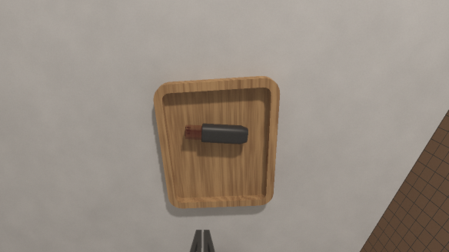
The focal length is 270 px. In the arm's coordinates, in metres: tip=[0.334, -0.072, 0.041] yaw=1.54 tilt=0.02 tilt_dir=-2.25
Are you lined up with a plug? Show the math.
Plug: at (218, 133)
Spot straight below the gripper: (206, 140)
Gap right in the image ≈ 0.010 m
Gap up in the image ≈ 0.014 m
Image right, in the arm's axes = (cos(yaw), sin(yaw)) = (cos(1.54), sin(1.54)) = (0.031, 1.000)
Image up, in the arm's axes = (-sin(yaw), cos(yaw)) = (-1.000, 0.031)
Move = gap right · image right + gap up · image up = 0.010 · (0.031, 1.000) + 0.014 · (-1.000, 0.031) = (-0.014, 0.010) m
New position = tip + move = (0.334, -0.072) + (-0.014, 0.010) = (0.320, -0.062) m
Length of the move = √((-0.014)² + 0.010²) = 0.017 m
Lined up (within 0.02 m)? 0.017 < 0.02, so yes
